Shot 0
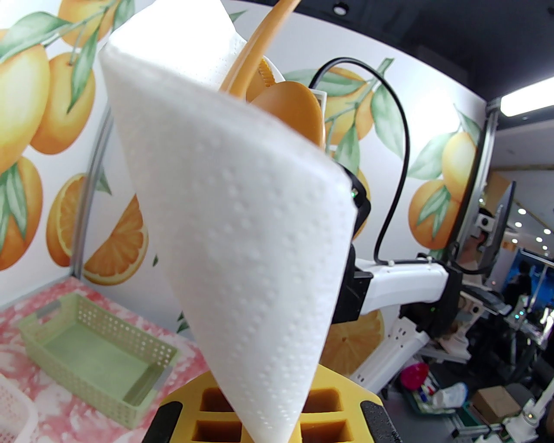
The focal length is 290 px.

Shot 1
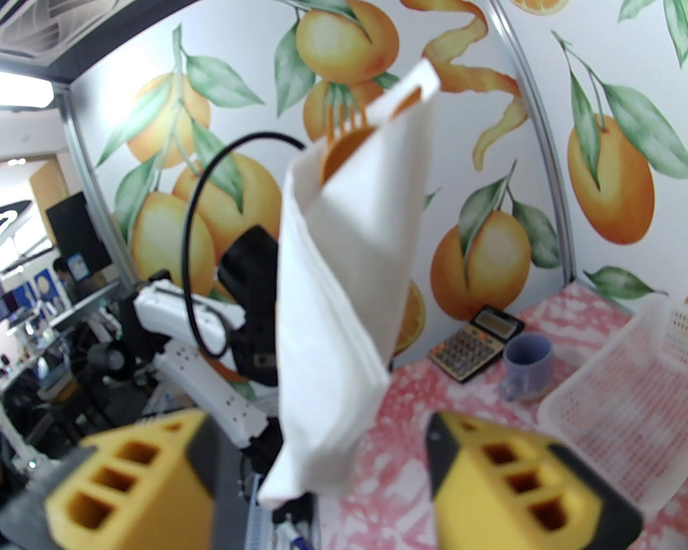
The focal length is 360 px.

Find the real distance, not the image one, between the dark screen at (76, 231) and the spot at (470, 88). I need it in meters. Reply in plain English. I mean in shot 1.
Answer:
A straight line from the dark screen at (76, 231) to the spot at (470, 88) would be 1.046 metres long.
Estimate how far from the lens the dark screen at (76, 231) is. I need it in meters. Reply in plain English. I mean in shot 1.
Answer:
The distance from the camera to the dark screen at (76, 231) is 0.795 metres.
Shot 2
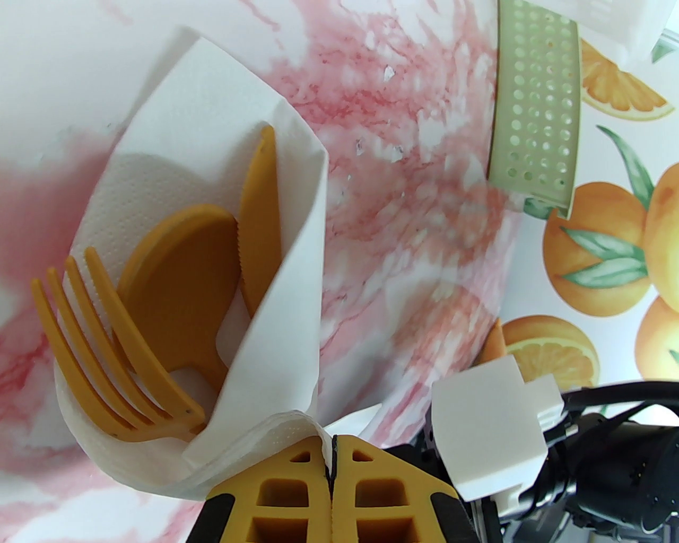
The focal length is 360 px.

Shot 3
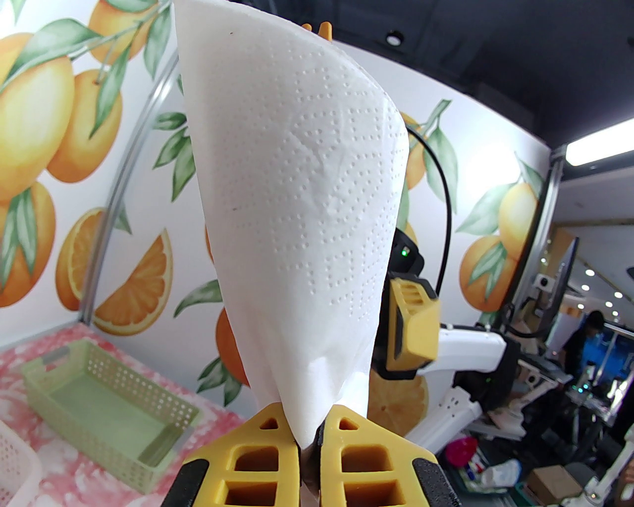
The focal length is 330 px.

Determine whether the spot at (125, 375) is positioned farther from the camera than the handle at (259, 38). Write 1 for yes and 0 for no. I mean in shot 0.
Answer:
1
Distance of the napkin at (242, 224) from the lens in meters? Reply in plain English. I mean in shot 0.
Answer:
The napkin at (242, 224) has a depth from the camera of 0.041 metres.
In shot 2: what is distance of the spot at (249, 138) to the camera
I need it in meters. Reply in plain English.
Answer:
From the look of it, the spot at (249, 138) is 0.085 metres from the camera.
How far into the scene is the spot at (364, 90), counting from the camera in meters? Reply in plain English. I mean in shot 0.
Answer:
The z-distance from the camera to the spot at (364, 90) is 0.652 metres.
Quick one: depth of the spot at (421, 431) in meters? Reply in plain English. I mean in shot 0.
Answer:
In camera coordinates, the spot at (421, 431) has a depth of 0.533 metres.
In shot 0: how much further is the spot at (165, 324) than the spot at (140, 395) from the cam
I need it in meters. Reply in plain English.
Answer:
Relative to the camera, the spot at (165, 324) is deeper than the spot at (140, 395) by 0.331 metres.
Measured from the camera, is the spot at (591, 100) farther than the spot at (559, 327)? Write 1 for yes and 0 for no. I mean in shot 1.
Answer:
0
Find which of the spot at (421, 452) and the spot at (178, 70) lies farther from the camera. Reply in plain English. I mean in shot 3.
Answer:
Seen from the camera, of the spot at (421, 452) and the spot at (178, 70) the further one is the spot at (178, 70).
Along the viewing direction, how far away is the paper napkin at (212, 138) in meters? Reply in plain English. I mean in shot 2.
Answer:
The camera sees the paper napkin at (212, 138) at a depth of 0.077 metres.
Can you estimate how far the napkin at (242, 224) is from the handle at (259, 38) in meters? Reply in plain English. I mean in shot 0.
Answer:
Measured point to point, the handle at (259, 38) and the napkin at (242, 224) are 0.052 metres apart.
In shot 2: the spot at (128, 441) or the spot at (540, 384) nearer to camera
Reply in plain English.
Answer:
Comparing the spot at (128, 441) and the spot at (540, 384), the smaller distance from the camera belongs to the spot at (128, 441).
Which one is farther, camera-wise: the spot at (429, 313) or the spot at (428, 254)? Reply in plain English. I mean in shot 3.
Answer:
Of the two, the spot at (429, 313) and the spot at (428, 254), the farther is the spot at (428, 254).
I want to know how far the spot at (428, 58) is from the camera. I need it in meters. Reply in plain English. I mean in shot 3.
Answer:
The estimated depth of the spot at (428, 58) from the camera is 3.120 metres.
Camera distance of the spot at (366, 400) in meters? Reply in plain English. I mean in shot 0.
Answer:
The distance from the camera to the spot at (366, 400) comes out to 0.061 metres.
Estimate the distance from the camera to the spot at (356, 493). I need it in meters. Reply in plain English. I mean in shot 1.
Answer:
The distance from the camera to the spot at (356, 493) comes out to 0.482 metres.
